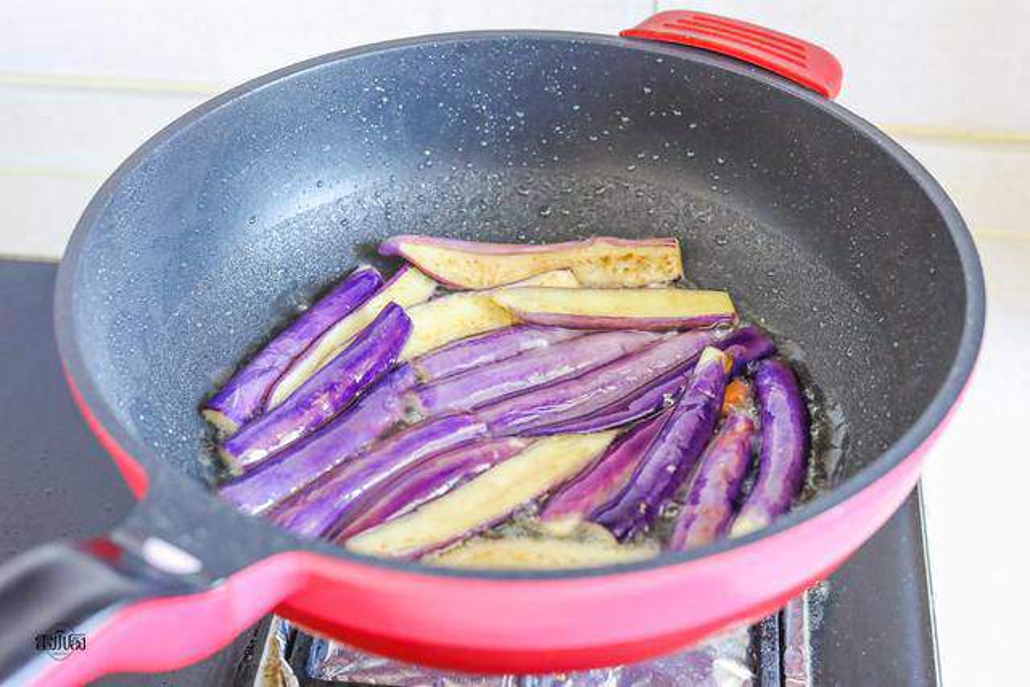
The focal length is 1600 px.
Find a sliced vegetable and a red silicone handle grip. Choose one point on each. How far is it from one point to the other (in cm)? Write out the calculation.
Sliced vegetable: pixel (541, 259), depth: about 61.5 cm
Red silicone handle grip: pixel (745, 45), depth: about 58.6 cm
Gap in the image plane: about 10.7 cm
Depth gap = 61.5 - 58.6 = 2.9 cm
Straight-line distance = sqrt(gap in the image plane^2 + depth gap^2) = sqrt(10.7^2 + 2.9^2) = 11.1 cm
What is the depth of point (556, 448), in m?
0.537
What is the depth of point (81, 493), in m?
0.600
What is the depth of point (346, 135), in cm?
61.1
